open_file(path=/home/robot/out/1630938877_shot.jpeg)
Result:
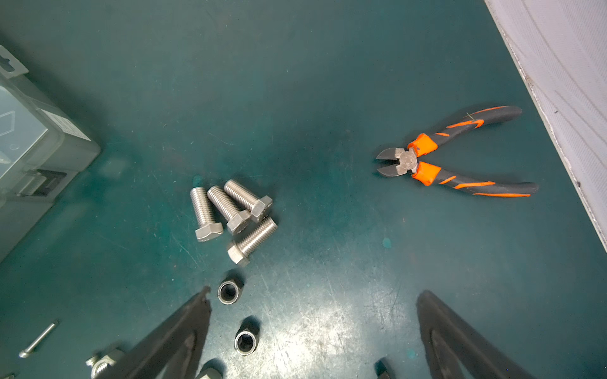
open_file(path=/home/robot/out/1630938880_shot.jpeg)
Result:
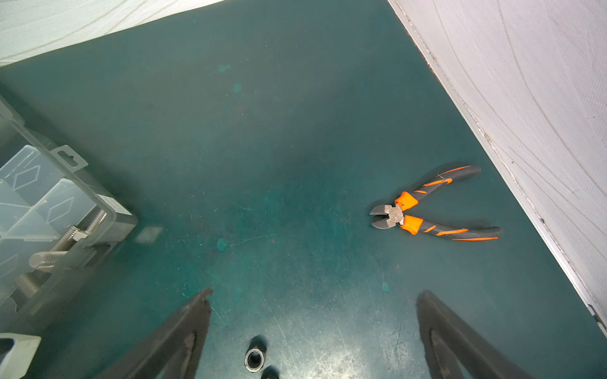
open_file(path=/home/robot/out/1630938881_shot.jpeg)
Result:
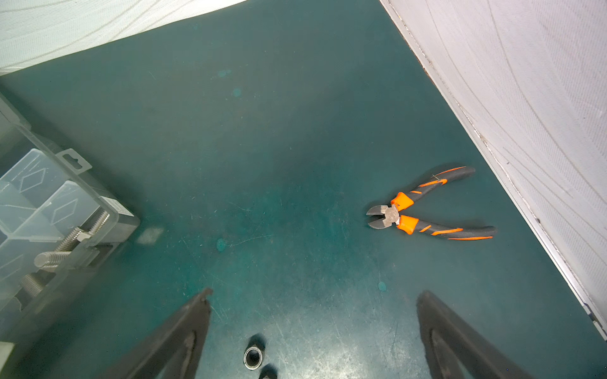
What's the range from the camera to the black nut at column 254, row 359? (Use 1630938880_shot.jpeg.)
24.2 cm
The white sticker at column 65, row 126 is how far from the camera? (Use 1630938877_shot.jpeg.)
20.9 cm
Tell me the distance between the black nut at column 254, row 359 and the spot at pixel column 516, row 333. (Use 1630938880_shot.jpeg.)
30.5 cm
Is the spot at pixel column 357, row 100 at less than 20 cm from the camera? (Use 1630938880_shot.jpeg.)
No
